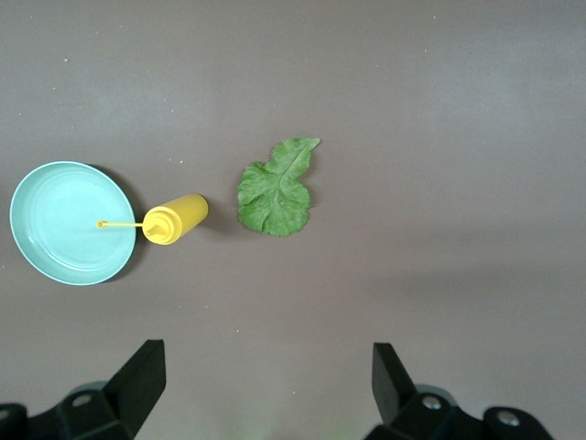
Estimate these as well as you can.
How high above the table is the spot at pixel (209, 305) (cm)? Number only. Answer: 0.0
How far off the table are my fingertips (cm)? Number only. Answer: 40.6
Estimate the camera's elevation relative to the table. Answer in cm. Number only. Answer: 55.5
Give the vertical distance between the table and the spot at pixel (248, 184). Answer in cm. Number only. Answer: 1.7
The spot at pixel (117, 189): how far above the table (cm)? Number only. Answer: 2.4
